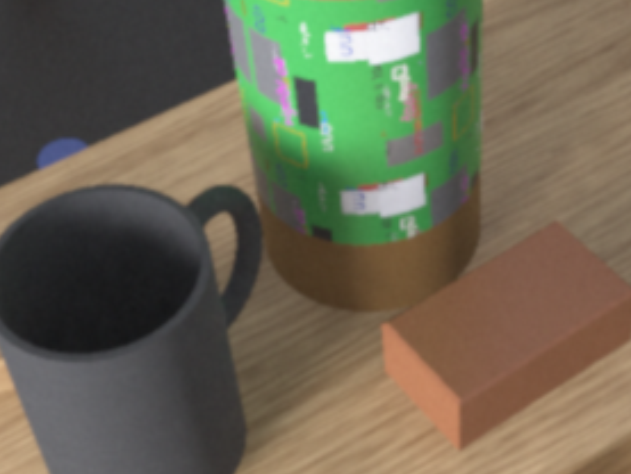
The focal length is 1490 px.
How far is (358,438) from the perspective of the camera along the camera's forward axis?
0.540 m

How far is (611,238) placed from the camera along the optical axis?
593 millimetres

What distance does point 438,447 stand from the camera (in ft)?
1.753

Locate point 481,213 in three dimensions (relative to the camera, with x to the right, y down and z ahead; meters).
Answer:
(0.068, -0.010, 0.607)

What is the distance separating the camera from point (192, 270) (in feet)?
1.668

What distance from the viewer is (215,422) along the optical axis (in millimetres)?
503

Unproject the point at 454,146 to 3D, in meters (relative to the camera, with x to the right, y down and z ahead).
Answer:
(0.049, -0.032, 0.529)

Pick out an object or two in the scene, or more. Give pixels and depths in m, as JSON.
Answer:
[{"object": "mug", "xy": [108, 292], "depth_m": 0.534}, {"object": "block", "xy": [509, 333], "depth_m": 0.527}]

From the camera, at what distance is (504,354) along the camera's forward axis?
0.521 m

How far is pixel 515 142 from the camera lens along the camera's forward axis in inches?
24.87

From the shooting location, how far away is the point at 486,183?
61.7 cm
